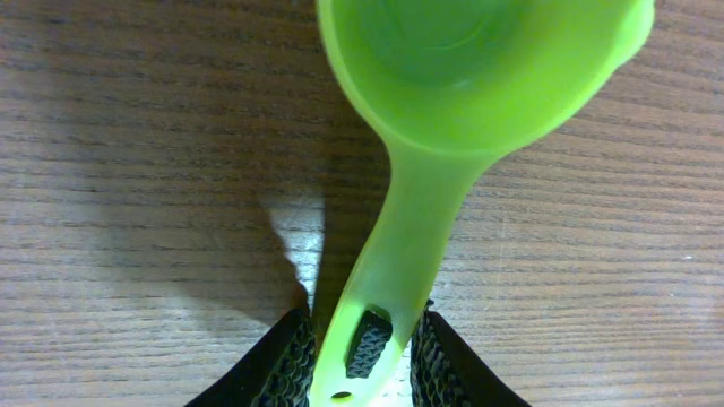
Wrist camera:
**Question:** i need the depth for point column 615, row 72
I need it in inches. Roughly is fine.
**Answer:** 3 inches

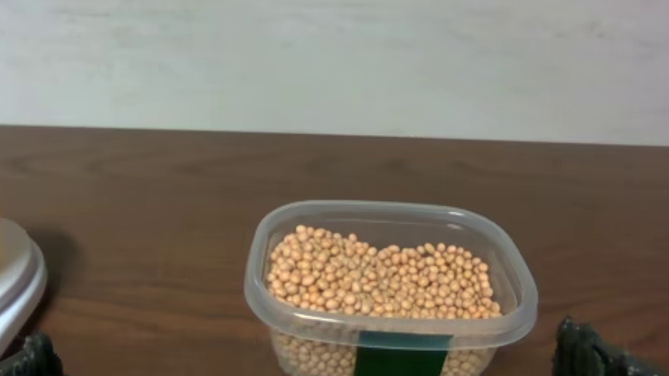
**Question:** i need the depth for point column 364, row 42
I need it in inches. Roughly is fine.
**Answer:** 23 inches

